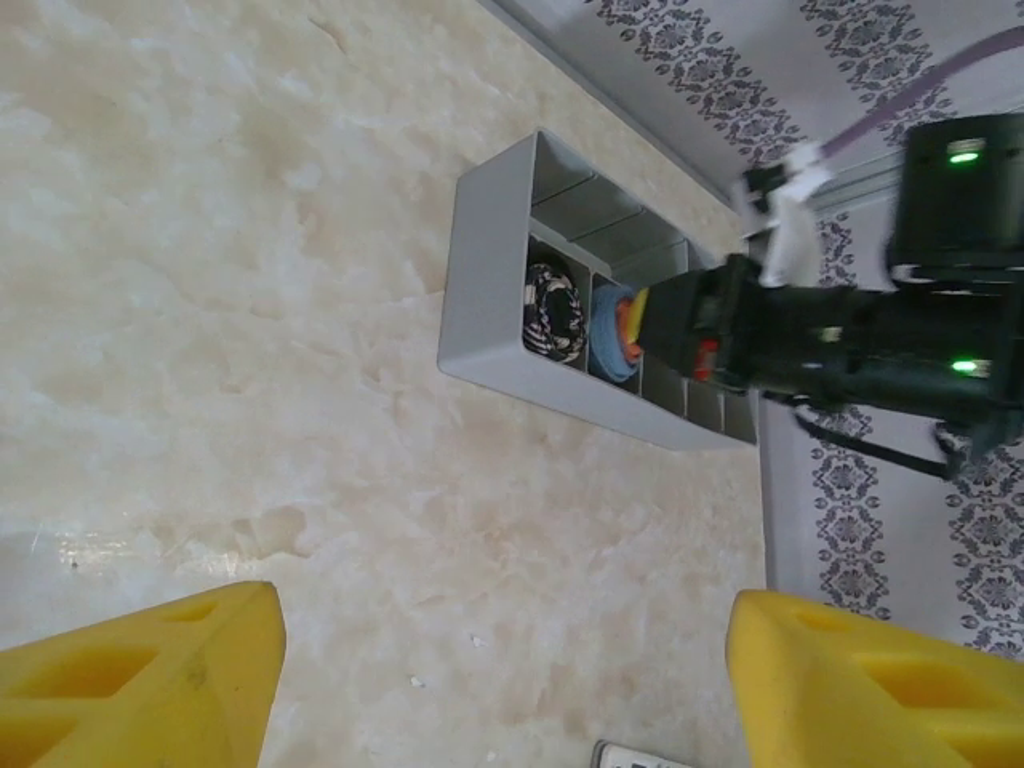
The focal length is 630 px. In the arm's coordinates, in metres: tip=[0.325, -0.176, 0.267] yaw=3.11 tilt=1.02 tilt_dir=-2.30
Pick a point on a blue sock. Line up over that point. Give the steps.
Blue sock: at (612, 328)
Going straight down, the gripper lands at: (74, 573)
Error right in the image ≈ 0.265 m
Error up in the image ≈ 0.158 m
Image right, in the arm's axes = (cos(yaw), sin(yaw)) = (cos(3.11), sin(3.11)) = (-1.000, 0.032)
Image up, in the arm's axes = (-sin(yaw), cos(yaw)) = (-0.032, -1.000)
Move = error right · image right + error up · image up = 0.265 · (-1.000, 0.032) + 0.158 · (-0.032, -1.000) = (-0.270, -0.150) m
Target = tip + move = (0.325, -0.176) + (-0.270, -0.150) = (0.055, -0.326) m
Distance to move = √((-0.270)² + (-0.150)²) = 0.309 m
Lined up before moving (within 0.02 m)? 0.309 ≥ 0.02, so no
